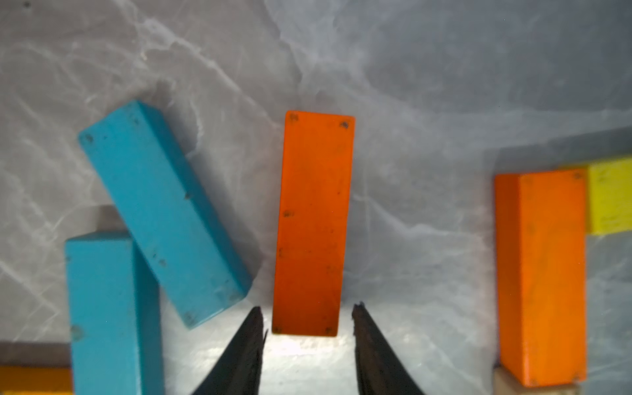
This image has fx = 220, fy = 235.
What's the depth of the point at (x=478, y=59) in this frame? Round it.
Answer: about 11 centimeters
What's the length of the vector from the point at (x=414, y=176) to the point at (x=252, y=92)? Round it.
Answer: about 9 centimeters
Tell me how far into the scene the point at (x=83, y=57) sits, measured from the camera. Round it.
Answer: about 11 centimeters
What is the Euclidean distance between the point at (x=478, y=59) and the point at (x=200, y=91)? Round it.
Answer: about 14 centimeters
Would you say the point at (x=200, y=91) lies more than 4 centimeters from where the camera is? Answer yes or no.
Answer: yes
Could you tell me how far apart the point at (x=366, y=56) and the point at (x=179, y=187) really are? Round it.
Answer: about 10 centimeters
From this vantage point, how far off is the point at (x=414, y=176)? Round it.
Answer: about 11 centimeters
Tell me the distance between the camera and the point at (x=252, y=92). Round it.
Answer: about 11 centimeters
